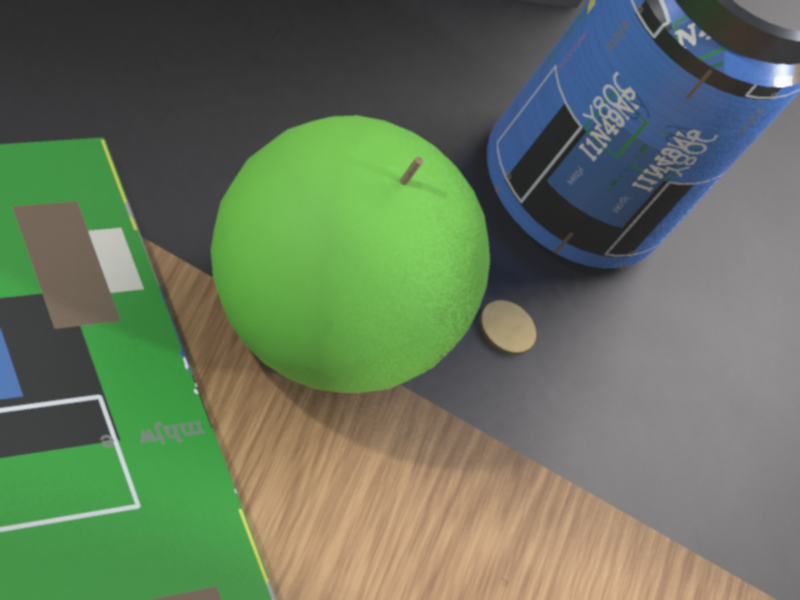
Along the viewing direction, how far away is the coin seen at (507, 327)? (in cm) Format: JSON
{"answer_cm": 66.8}

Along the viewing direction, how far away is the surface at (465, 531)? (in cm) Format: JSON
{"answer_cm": 62.0}

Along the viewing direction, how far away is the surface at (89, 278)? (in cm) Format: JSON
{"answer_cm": 60.1}

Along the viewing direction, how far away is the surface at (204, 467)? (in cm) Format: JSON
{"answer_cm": 58.2}

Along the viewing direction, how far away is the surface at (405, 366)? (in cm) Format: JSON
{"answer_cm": 59.2}

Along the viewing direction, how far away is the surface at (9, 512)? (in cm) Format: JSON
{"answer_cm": 55.0}

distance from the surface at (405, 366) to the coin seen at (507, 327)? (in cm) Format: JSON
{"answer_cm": 8.3}

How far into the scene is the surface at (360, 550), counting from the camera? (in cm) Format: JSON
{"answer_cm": 60.1}

